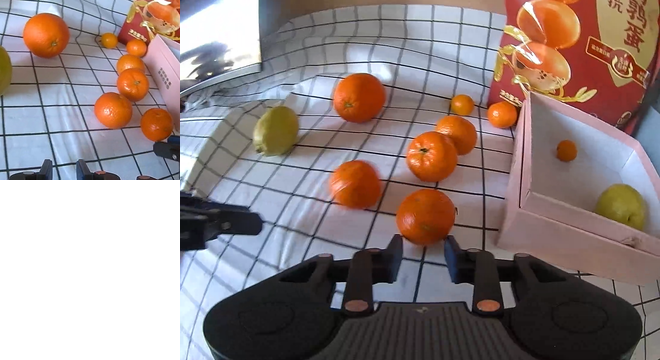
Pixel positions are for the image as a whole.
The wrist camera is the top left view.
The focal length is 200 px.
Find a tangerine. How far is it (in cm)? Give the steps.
Pixel: (113, 110)
Edges: (95, 101), (130, 119)
Apparent span = sqrt((130 - 95)**2 + (119 - 101)**2) = 39 px
Actual span ~ 4.5 cm
Distance from the camera = focal length * actual span / apparent span = 200 * 4.5 / 39 = 23.1 cm
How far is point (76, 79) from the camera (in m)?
0.28
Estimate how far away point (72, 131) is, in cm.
22.1
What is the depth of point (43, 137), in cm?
20.7
